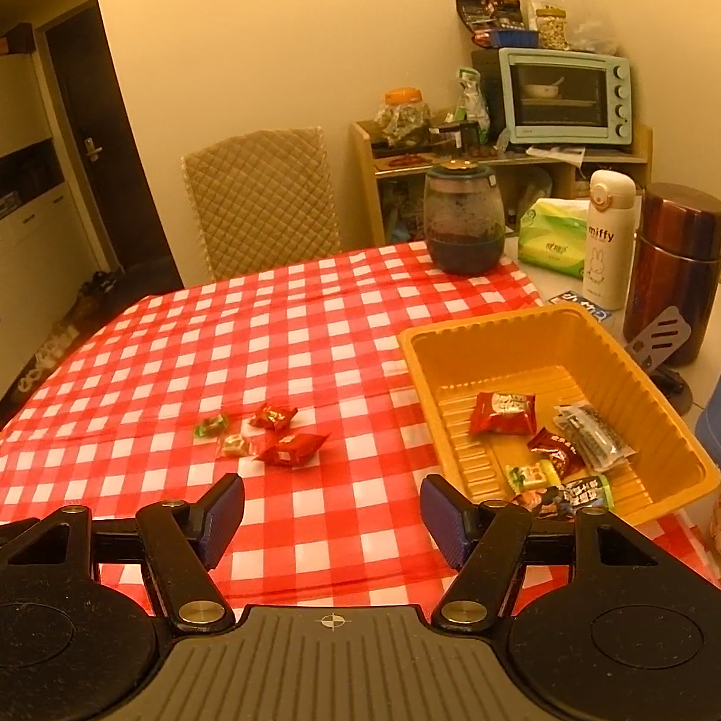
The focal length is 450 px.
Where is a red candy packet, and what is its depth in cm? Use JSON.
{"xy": [501, 414], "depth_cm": 38.8}
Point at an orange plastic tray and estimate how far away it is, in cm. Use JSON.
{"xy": [554, 352], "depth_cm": 45.4}
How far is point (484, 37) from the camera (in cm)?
98.4
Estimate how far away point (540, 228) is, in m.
0.620
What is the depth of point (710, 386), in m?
0.381
